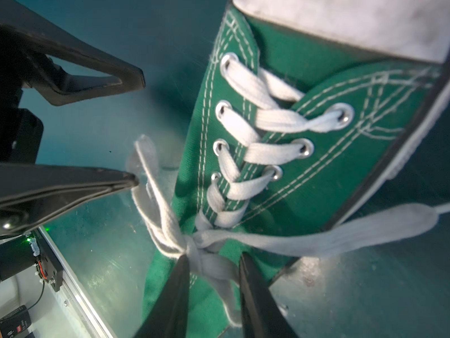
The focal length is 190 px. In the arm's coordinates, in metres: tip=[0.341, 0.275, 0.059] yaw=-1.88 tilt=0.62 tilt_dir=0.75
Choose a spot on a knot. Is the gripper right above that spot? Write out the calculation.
Knot: pixel (190, 248)
Going straight down, the gripper lands at: (208, 263)
Offset right in the image ≈ -0.008 m
Offset up in the image ≈ 0.007 m
Image right, in the arm's axes = (cos(yaw), sin(yaw)) = (cos(-1.88), sin(-1.88)) = (-0.304, -0.953)
Image up, in the arm's axes = (-sin(yaw), cos(yaw)) = (0.953, -0.304)
Move = offset right · image right + offset up · image up = -0.008 · (-0.304, -0.953) + 0.007 · (0.953, -0.304) = (0.009, 0.005) m
Goal = tip + move = (0.341, 0.275) + (0.009, 0.005) = (0.350, 0.280) m
Length of the move = √(0.009² + 0.005²) = 0.010 m
Lined up (within 0.02 m)? 0.010 < 0.02, so yes
